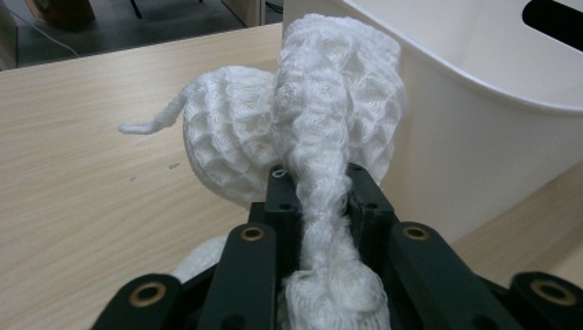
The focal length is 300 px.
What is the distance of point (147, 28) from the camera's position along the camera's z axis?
1.63 metres

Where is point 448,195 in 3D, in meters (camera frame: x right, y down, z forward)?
(0.088, 0.017, 0.167)

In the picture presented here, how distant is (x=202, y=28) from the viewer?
1681mm

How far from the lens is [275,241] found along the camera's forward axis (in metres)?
0.07

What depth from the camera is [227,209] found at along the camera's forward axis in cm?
22.9

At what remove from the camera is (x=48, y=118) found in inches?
10.80

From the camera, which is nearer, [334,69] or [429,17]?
[334,69]

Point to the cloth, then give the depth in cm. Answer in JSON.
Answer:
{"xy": [234, 129], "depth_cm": 11.1}

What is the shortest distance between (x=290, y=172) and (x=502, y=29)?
32.7 cm

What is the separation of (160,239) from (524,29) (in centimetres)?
37.3

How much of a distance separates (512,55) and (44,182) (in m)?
0.44

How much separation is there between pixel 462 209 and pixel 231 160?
5.58 inches

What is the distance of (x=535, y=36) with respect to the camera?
0.916 feet

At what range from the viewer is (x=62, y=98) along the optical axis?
295 millimetres

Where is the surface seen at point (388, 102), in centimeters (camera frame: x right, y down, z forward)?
(3.5, -2.3, 10.7)

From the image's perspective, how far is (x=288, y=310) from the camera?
6.9 cm

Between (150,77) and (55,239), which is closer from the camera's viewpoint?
(55,239)

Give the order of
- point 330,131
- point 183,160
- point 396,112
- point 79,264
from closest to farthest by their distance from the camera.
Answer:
1. point 330,131
2. point 396,112
3. point 79,264
4. point 183,160
